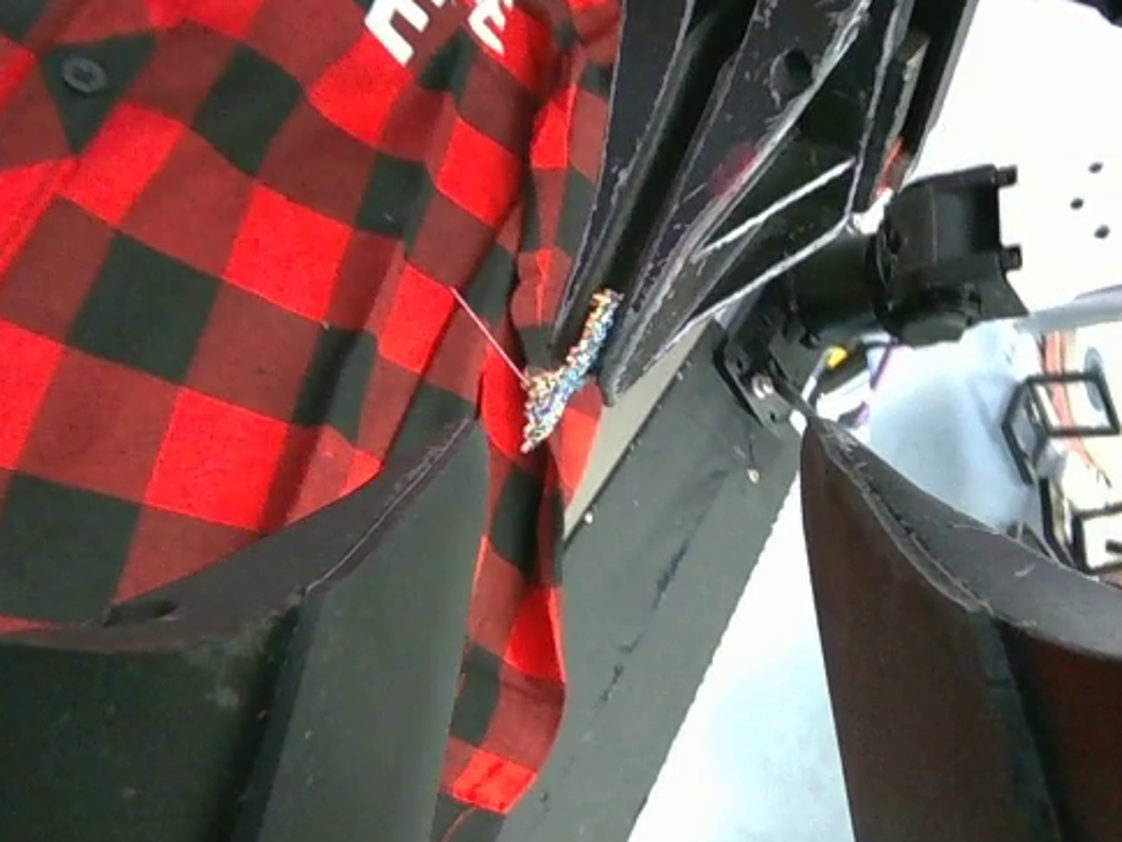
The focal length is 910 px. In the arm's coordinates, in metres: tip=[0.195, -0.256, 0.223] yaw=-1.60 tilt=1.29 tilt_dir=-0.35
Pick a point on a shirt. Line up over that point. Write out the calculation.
Shirt: at (246, 42)
Spot straight below the gripper: (165, 505)
Gap right in the picture: about -0.004 m
Gap up in the picture: about 0.158 m
Picture right, in the arm's axes = (cos(yaw), sin(yaw)) = (cos(-1.60), sin(-1.60)) = (-0.029, -1.000)
Picture up, in the arm's axes = (-sin(yaw), cos(yaw)) = (1.000, -0.029)
Move = gap right * picture right + gap up * picture up = -0.004 * (-0.029, -1.000) + 0.158 * (1.000, -0.029) = (0.158, -0.001) m
Target = tip + move = (0.195, -0.256) + (0.158, -0.001) = (0.353, -0.257) m
Distance to move = sqrt(0.158^2 + (-0.001)^2) = 0.158 m
Lined up before moving (within 0.02 m)? 0.158 >= 0.02, so no
